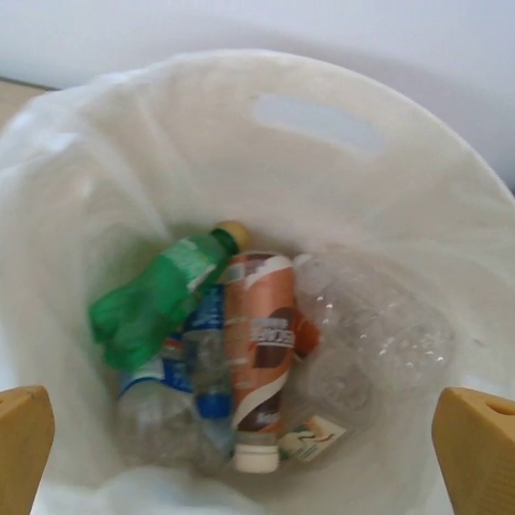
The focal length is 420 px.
Tap the crinkly translucent white liner on its right side, camera view. Does the crinkly translucent white liner end up farther or closer, relative to the brown-labelled bottle @ (x=259, y=354)? Answer: Farther
Where should a robot be, right or left of the dimpled green bottle @ (x=157, y=306), to pull it away from the side edge of the picture it's nearest? Answer: Right
Which way should the crinkly translucent white liner slide to reach the farther side edge of the photo, right or left? Answer: Right
From the camera's viewpoint, would 'go left of the brown-labelled bottle @ (x=259, y=354)' be a good hint for finding the dimpled green bottle @ (x=157, y=306)? Answer: Yes
In a camera coordinate system whose z axis points into the scene, would the brown-labelled bottle @ (x=259, y=354) sit at a higher z than the crinkly translucent white liner? Answer: Yes
